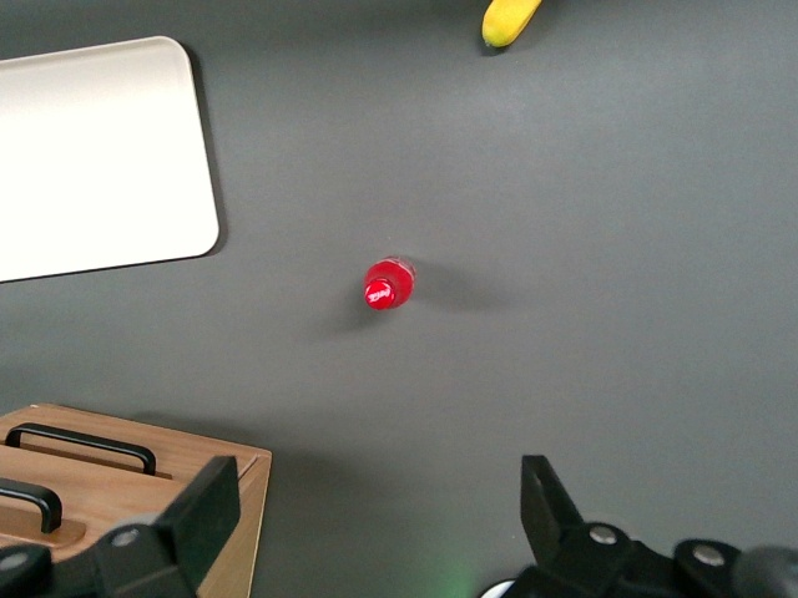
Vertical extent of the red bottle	6.0 in.
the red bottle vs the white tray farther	The white tray.
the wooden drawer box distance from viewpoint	18.2 in.
